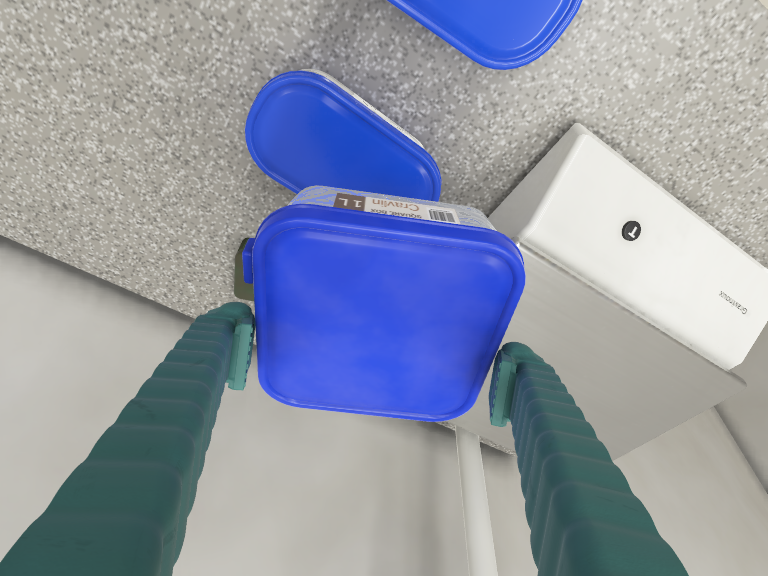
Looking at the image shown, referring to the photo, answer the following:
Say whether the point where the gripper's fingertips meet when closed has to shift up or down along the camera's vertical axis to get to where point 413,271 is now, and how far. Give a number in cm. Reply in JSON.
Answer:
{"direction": "up", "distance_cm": 5.4}

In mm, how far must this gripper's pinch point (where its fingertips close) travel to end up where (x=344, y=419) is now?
369

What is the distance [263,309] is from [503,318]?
138 millimetres

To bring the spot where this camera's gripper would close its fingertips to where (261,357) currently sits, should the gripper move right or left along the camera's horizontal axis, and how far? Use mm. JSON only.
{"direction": "left", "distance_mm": 70}

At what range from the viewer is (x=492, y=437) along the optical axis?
556 mm

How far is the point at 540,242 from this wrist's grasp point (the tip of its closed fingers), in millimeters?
196

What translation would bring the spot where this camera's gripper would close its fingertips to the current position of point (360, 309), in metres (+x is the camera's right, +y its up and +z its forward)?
(-0.007, 0.033, -0.029)

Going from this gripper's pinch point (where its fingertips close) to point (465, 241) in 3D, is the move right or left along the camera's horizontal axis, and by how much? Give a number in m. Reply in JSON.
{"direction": "right", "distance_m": 0.048}

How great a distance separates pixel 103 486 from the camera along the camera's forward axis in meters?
0.092

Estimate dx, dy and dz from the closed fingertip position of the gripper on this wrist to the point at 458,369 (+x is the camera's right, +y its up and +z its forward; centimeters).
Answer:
(5.4, -0.6, 0.2)

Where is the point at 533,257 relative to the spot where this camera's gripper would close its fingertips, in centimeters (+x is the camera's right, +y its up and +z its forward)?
(13.1, 7.1, 9.2)

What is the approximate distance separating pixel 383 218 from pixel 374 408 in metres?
0.150

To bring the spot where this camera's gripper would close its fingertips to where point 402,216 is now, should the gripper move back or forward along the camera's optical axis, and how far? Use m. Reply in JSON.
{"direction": "back", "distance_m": 0.044}

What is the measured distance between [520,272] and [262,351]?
162 millimetres

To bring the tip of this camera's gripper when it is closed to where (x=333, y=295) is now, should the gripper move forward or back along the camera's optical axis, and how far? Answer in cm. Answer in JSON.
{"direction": "back", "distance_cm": 3.5}

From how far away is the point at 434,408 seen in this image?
328 mm

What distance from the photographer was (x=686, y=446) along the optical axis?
1192mm

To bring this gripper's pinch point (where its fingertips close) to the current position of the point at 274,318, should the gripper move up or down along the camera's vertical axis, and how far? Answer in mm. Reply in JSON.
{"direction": "up", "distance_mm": 28}

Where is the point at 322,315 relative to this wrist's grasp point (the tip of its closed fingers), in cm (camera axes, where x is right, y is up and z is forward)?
(-2.9, 3.0, -2.5)

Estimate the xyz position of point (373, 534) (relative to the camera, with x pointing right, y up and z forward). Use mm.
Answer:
(-12, -288, 553)
